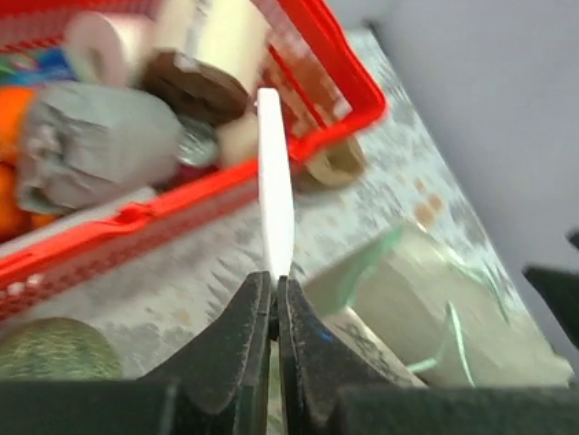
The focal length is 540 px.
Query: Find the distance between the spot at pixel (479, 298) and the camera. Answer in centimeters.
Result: Approximately 47.2 centimeters.
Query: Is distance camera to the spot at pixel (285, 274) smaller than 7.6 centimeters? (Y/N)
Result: N.
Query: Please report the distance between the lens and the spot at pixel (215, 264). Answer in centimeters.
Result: Its depth is about 65.2 centimeters.
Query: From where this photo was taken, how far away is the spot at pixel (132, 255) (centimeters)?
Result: 58.2 centimeters from the camera.
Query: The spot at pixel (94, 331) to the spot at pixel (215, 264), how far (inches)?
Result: About 8.2 inches apart.
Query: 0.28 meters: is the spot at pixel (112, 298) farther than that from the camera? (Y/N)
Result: Y.
